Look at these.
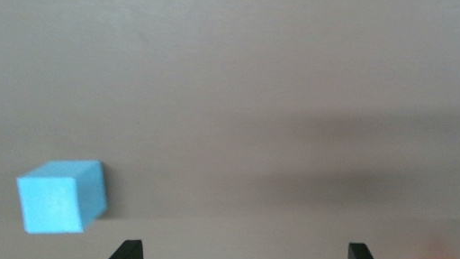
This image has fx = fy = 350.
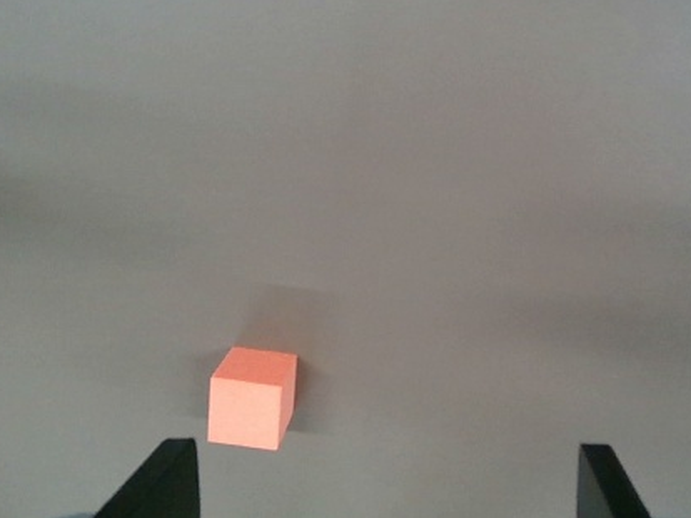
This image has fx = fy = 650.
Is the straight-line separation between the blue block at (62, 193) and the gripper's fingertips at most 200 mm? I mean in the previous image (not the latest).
no

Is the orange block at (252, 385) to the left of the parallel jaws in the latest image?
yes

